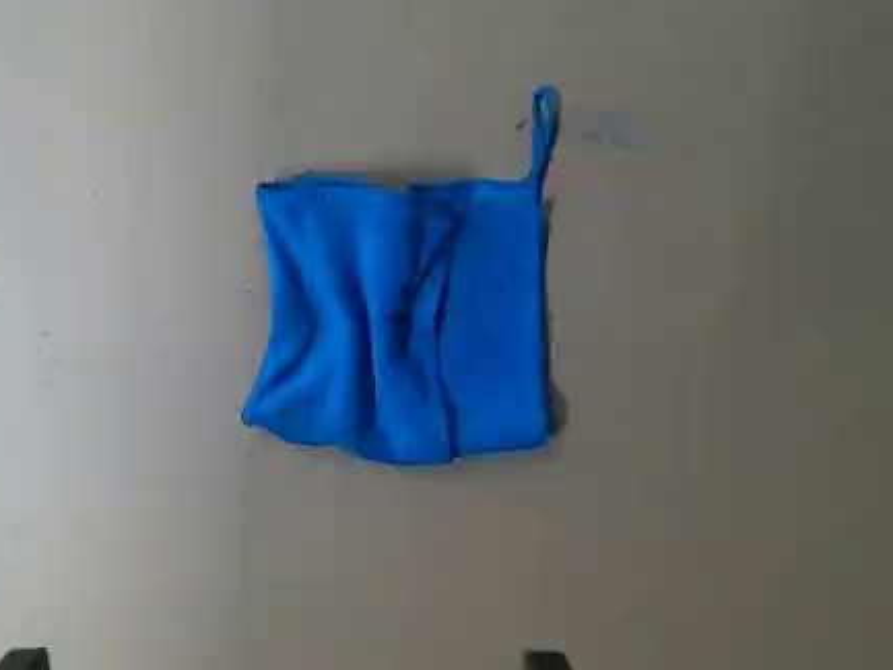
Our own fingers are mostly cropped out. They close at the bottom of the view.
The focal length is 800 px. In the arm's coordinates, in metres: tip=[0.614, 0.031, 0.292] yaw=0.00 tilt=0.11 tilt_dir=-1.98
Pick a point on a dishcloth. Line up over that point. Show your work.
Dishcloth: pixel (401, 318)
Where the gripper would land: (344, 373)
Offset right in the picture: about 0.030 m
Offset up in the picture: about 0.029 m
Picture right, in the arm's axes = (cos(yaw), sin(yaw)) = (cos(0.00), sin(0.00)) = (1.000, 0.000)
Picture up, in the arm's axes = (-sin(yaw), cos(yaw)) = (0.000, 1.000)
Move = offset right * picture right + offset up * picture up = 0.030 * (1.000, 0.000) + 0.029 * (0.000, 1.000) = (0.030, 0.029) m
New position = tip + move = (0.614, 0.031) + (0.030, 0.029) = (0.644, 0.060) m
Length of the move = sqrt(0.030^2 + 0.029^2) = 0.042 m
Already lined up (within 0.02 m)? 0.042 >= 0.02, so no
